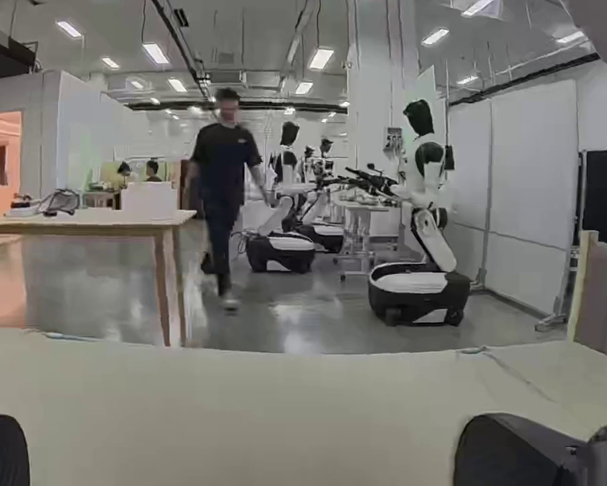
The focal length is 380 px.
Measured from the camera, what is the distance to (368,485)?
0.562 meters

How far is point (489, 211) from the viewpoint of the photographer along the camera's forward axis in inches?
143.56

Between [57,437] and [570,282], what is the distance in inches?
127.55

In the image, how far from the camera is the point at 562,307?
2620 mm

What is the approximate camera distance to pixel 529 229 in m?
3.045

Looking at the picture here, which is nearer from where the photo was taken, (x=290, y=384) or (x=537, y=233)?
(x=290, y=384)

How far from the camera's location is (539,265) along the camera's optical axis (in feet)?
9.496

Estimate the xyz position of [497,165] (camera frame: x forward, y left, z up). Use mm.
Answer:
(3490, -1944, 741)

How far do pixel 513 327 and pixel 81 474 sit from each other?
282.4 cm

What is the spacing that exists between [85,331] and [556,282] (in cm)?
348.2

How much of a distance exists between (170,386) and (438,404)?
2.086 ft

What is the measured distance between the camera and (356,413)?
793 mm

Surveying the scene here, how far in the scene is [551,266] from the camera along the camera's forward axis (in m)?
2.760

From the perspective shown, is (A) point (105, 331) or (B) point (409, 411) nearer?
(B) point (409, 411)

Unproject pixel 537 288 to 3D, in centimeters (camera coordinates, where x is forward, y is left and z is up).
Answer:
(292.0, -201.0, -39.3)

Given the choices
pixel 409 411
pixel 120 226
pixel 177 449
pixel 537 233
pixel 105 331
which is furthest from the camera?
pixel 537 233

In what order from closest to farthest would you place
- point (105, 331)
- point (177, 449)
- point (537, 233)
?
point (177, 449) → point (105, 331) → point (537, 233)

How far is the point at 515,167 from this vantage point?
10.514 ft

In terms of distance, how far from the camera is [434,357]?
1087mm

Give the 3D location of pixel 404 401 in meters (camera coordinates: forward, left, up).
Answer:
(0.841, -0.245, -0.368)

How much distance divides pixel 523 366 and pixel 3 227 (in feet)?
7.805

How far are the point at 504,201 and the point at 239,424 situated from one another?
3.463 m
